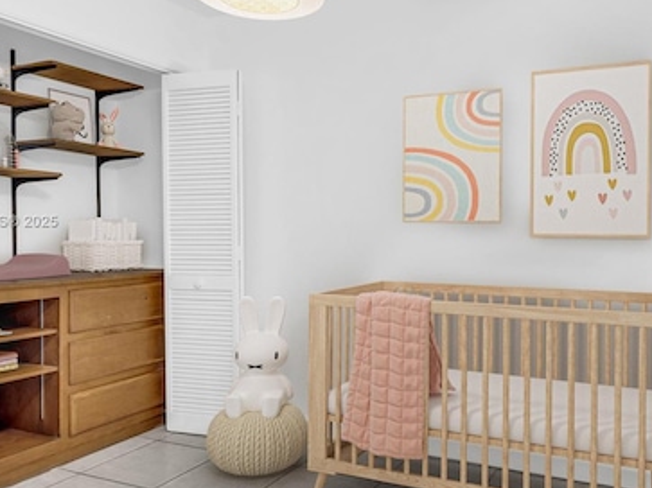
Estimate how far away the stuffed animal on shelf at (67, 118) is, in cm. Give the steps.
Opposite edges: (67, 101), (67, 140)
Actual size ~ 21.8 cm
Apparent size = 140 - 101 = 39 px
Focal length ~ 600 px
Distance from the camera = focal length * actual size / apparent size = 600 * 21.8 / 39 = 335.4 cm
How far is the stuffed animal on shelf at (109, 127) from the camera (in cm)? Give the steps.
Opposite edges: (115, 107), (113, 147)
Actual size ~ 24.7 cm
Apparent size = sqrt((115 - 113)**2 + (147 - 107)**2) = 40 px
Distance from the camera = focal length * actual size / apparent size = 600 * 24.7 / 40 = 370.5 cm
